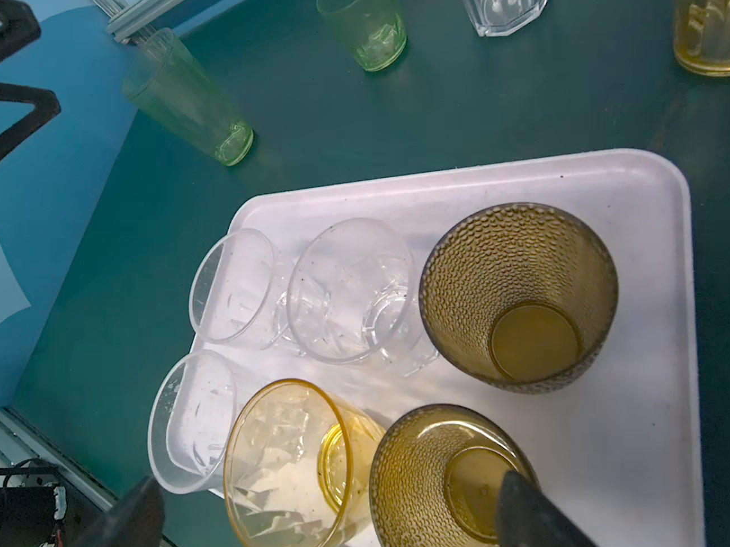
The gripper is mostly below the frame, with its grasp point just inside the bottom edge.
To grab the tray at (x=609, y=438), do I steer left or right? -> Right
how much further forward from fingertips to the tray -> About 8.7 centimeters
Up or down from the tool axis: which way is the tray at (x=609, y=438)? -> Down
